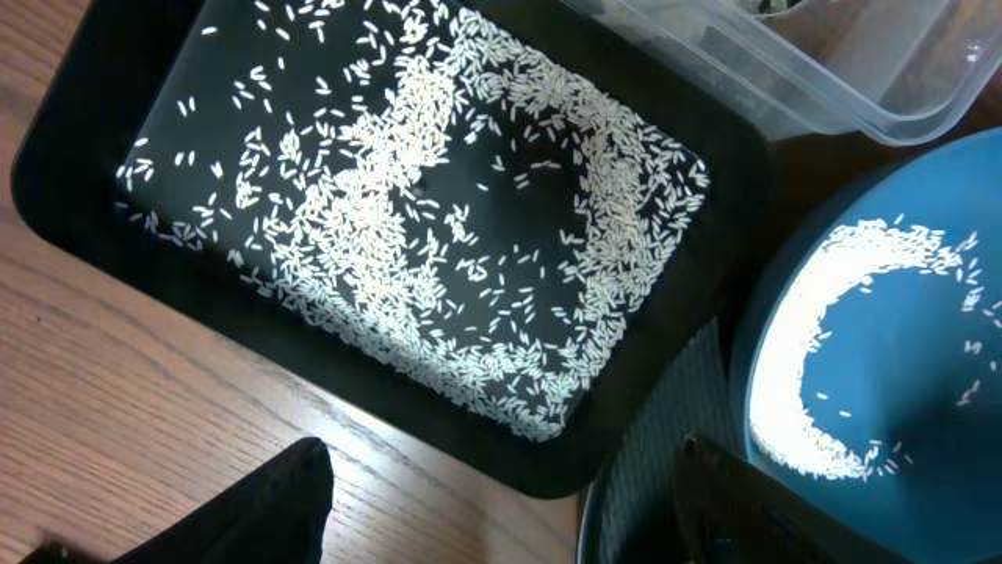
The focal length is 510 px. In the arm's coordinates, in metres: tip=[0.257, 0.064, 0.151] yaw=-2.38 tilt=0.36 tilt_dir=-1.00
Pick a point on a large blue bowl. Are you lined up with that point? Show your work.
Large blue bowl: at (893, 368)
Spot straight below the gripper: (481, 316)
Error right in the image ≈ 0.214 m
Error up in the image ≈ -0.027 m
Image right, in the arm's axes = (cos(yaw), sin(yaw)) = (cos(-2.38), sin(-2.38)) = (-0.724, -0.690)
Image up, in the arm's axes = (-sin(yaw), cos(yaw)) = (0.690, -0.724)
Move = error right · image right + error up · image up = 0.214 · (-0.724, -0.690) + (-0.027) · (0.690, -0.724) = (-0.174, -0.128) m
New position = tip + move = (0.257, 0.064) + (-0.174, -0.128) = (0.083, -0.064) m
Distance to move = √((-0.174)² + (-0.128)²) = 0.216 m
Lined up (within 0.02 m)? 0.216 ≥ 0.02, so no
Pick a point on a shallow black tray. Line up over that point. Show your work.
Shallow black tray: at (133, 30)
Spot straight below the gripper: (481, 316)
Error right in the image ≈ -0.148 m
Error up in the image ≈ 0.126 m
Image right, in the arm's axes = (cos(yaw), sin(yaw)) = (cos(-2.38), sin(-2.38)) = (-0.724, -0.690)
Image up, in the arm's axes = (-sin(yaw), cos(yaw)) = (0.690, -0.724)
Move = error right · image right + error up · image up = -0.148 · (-0.724, -0.690) + 0.126 · (0.690, -0.724) = (0.194, 0.011) m
New position = tip + move = (0.257, 0.064) + (0.194, 0.011) = (0.451, 0.075) m
Distance to move = √(0.194² + 0.011²) = 0.194 m
Lined up before moving (within 0.02 m)? 0.194 ≥ 0.02, so no
